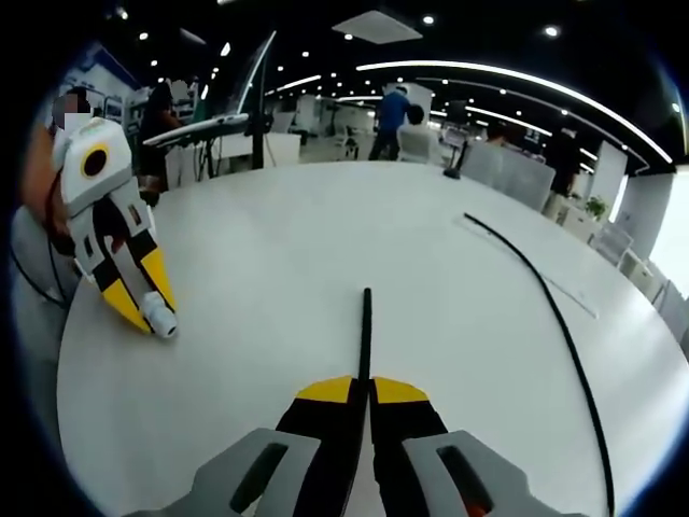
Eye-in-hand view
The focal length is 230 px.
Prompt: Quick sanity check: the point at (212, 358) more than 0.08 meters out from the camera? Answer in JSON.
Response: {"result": true}

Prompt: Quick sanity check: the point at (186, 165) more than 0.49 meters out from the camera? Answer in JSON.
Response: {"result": true}

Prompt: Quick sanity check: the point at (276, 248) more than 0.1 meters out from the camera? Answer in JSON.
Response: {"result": true}

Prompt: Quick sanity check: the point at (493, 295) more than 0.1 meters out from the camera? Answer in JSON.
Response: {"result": true}

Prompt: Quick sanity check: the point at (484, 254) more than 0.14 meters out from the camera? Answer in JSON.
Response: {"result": true}

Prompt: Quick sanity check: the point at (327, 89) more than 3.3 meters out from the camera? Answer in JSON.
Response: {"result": true}

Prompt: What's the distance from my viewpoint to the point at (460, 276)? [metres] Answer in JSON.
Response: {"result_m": 0.229}

